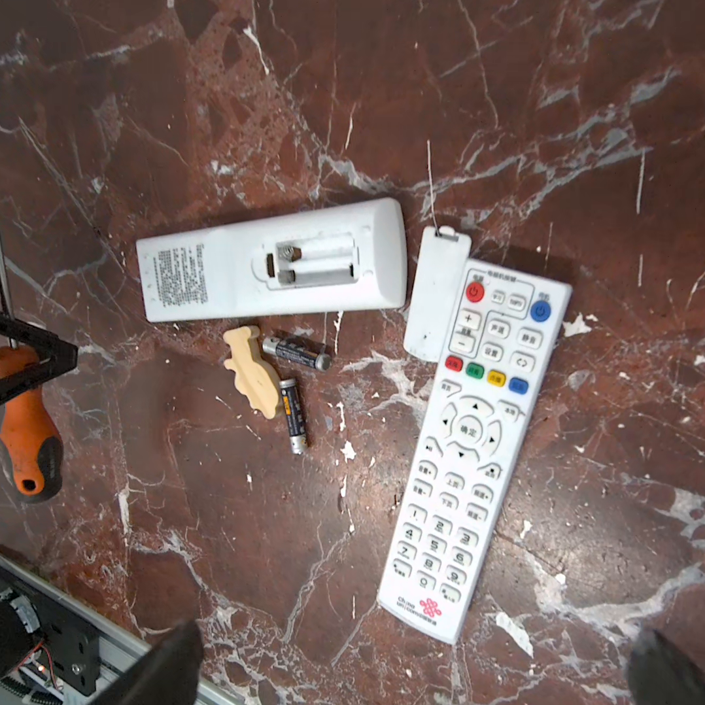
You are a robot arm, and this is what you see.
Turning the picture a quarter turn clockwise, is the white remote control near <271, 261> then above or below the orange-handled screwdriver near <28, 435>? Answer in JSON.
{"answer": "below"}
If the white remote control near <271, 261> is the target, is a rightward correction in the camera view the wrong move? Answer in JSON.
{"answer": "yes"}
